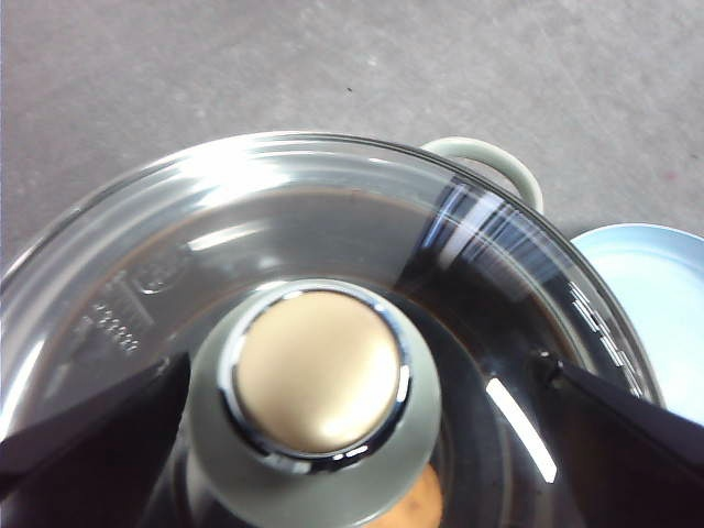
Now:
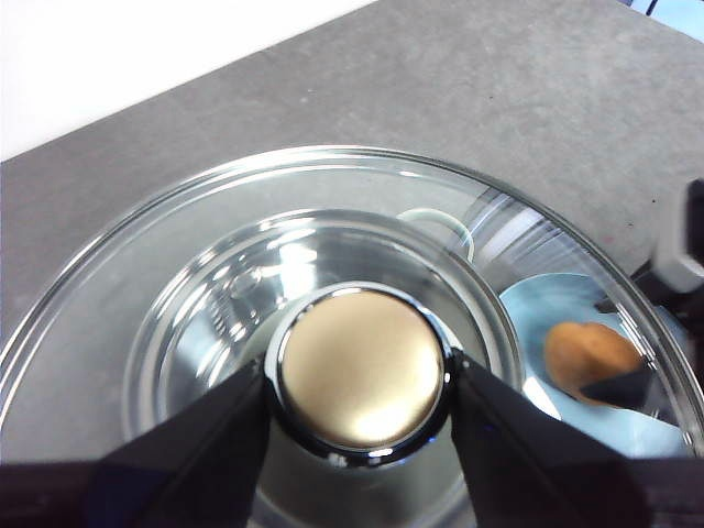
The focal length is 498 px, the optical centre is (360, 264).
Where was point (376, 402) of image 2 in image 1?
moved
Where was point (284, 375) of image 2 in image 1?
moved
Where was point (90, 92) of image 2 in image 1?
out of view
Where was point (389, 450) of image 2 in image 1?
moved
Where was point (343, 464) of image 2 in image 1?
moved
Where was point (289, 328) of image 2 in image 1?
moved
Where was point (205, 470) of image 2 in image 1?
on the gripper
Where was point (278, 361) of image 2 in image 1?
moved
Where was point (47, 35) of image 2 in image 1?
out of view
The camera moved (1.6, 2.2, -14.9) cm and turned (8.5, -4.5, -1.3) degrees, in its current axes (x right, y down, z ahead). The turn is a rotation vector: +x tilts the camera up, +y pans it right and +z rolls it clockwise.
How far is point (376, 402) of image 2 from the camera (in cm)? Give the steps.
In image 1: it moved, so can't triangulate
Depth ≈ 10.7 cm
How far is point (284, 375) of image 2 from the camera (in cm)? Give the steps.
In image 1: it moved, so can't triangulate
Depth ≈ 10.9 cm
